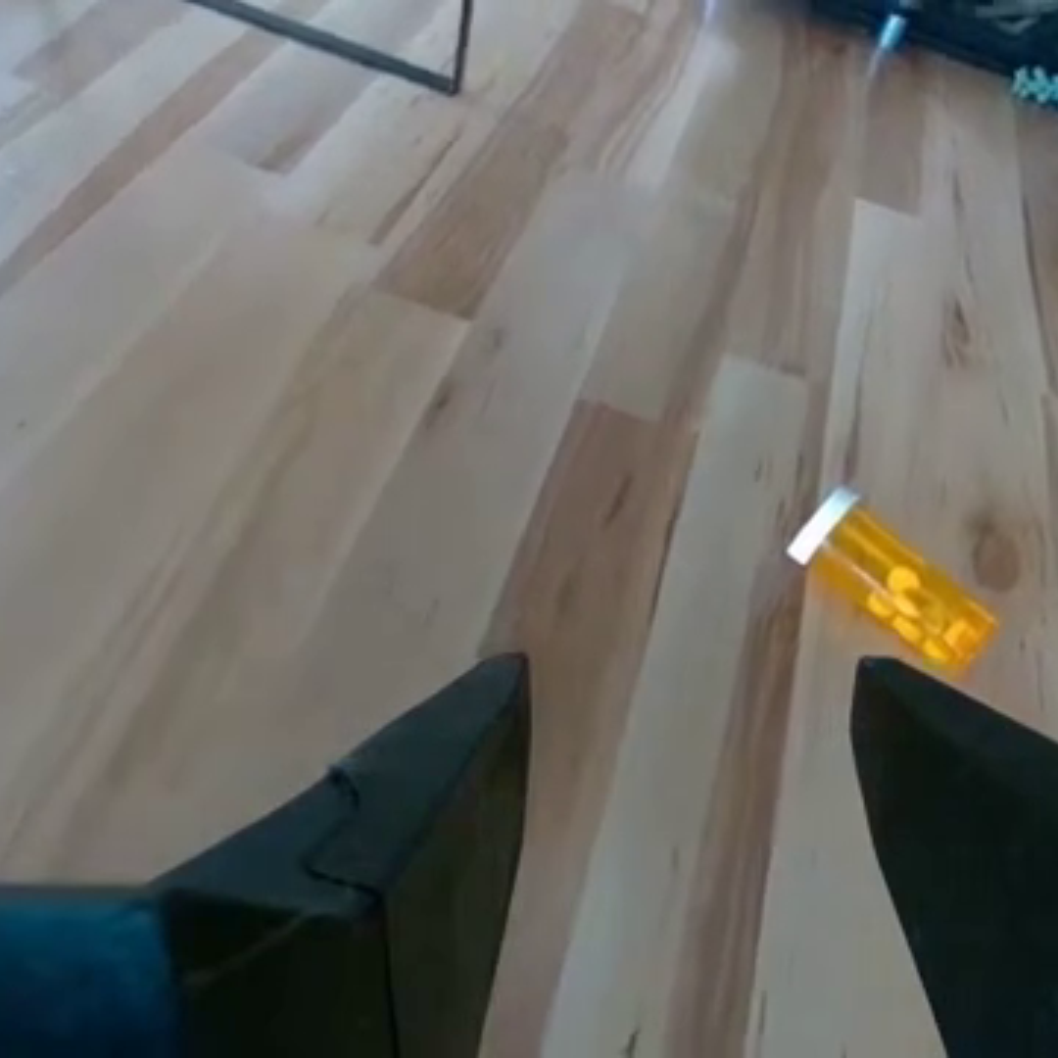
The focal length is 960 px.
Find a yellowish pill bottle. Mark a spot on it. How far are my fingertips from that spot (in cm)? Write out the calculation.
Where the fingertips would meet: pixel (711, 703), depth: about 11.0 cm
Yellowish pill bottle: pixel (868, 562), depth: about 29.6 cm
Forward = object depth - fingertip depth = 29.6 - 11.0 = 18.6 cm
Right of the fingertips: about 6.6 cm
Down from the fingertips: about -1.1 cm
Straight-line distance = sqrt(forward^2 + right^2 + down^2) = sqrt(18.6^2 + 6.6^2 + (-1.1)^2) = 19.8 cm
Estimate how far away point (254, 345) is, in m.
0.310
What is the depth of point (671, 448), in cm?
32.5
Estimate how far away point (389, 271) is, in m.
0.346
